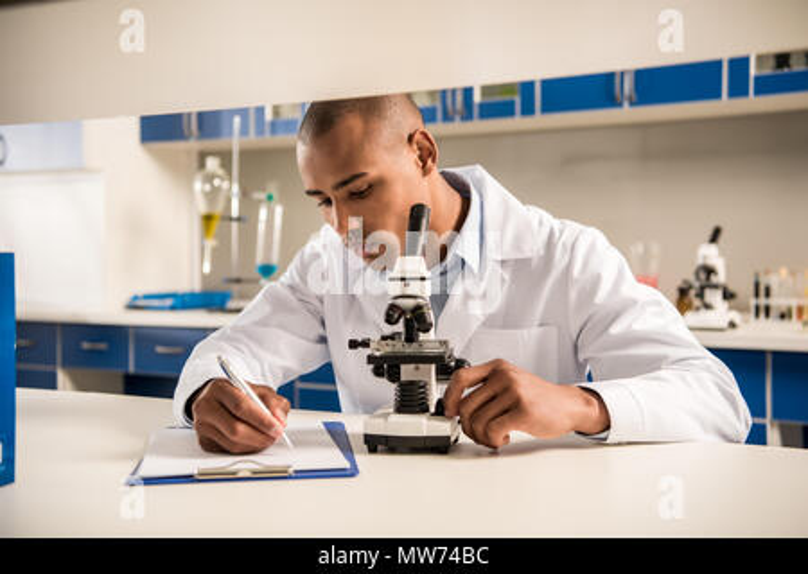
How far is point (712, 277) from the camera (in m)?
2.301
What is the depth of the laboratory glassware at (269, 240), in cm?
314.5
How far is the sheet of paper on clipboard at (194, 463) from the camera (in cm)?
76.8
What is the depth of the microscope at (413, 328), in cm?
78.6
